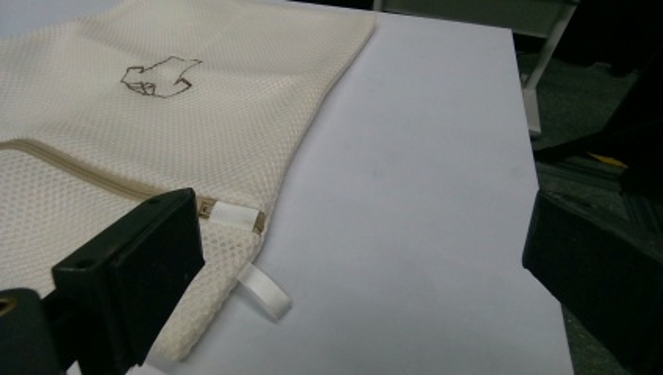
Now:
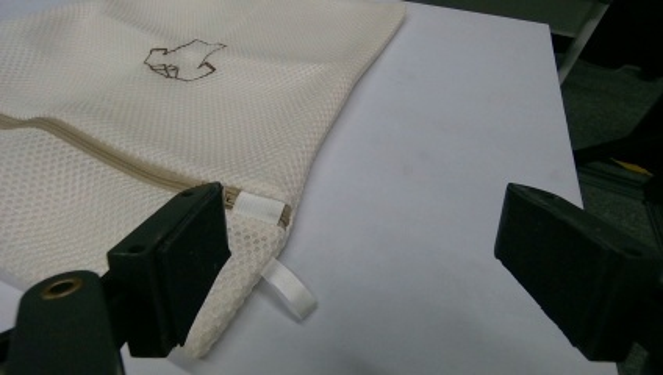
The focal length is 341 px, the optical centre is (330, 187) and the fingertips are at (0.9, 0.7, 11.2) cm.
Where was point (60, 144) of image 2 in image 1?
[39, 164]
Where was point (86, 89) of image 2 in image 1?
[64, 110]
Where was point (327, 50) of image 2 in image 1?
[299, 62]
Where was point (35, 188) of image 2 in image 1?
[15, 208]
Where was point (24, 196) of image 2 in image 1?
[4, 216]
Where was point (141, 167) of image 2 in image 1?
[120, 183]
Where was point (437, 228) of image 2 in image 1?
[406, 230]
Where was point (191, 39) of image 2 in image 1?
[167, 57]
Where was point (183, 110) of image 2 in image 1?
[160, 125]
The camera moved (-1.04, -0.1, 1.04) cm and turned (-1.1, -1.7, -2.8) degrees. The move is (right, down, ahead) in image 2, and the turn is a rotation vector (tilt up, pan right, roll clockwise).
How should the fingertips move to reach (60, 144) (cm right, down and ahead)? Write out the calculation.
Match in image 1: (39, 164)
Lens distortion: small
With the camera's turn undone = (39, 164) rotated by (1.1, 1.7, 2.8) degrees = (57, 144)
Disparity in x = 57 - 60 = -3 px, too small to triangulate
Depth by eye ≈ 18.6 cm
Right of the camera ≈ -14.9 cm
Down from the camera ≈ -2.4 cm
From the fingertips = (right, down, depth) - fingertips = (-14.9, -2.4, 18.6) - (0.9, 0.7, 11.2) = (-15.8, -3.1, 7.4) cm
Is that point where the fingertips would close? no
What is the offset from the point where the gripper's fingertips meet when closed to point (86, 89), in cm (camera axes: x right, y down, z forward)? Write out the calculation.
Match in image 1: (64, 110)
Lens distortion: small
With the camera's turn undone = (64, 110) rotated by (1.1, 1.7, 2.8) degrees = (83, 92)
Disparity in x = 83 - 86 = -3 px, too small to triangulate
Depth by eye ≈ 24.0 cm
Right of the camera ≈ -17.4 cm
Down from the camera ≈ -6.9 cm
From the fingertips = (right, down, depth) - fingertips = (-17.4, -6.9, 24.0) - (0.9, 0.7, 11.2) = (-18.3, -7.6, 12.8) cm
Is that point where the fingertips would close? no
